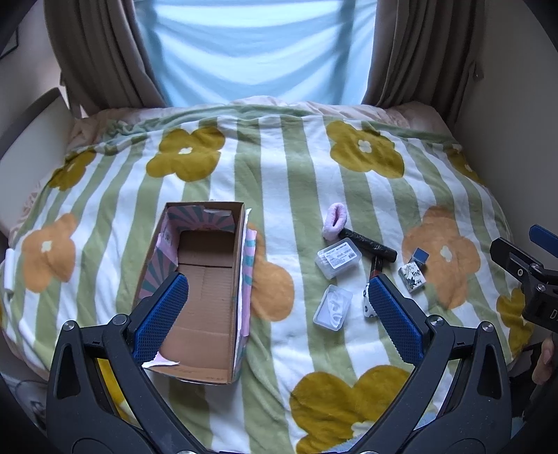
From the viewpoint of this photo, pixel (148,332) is 7.2 cm away.
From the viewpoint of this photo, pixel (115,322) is 6.5 cm away.
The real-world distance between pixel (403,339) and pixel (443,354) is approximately 2.7 cm.
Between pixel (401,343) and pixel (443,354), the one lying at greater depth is pixel (401,343).
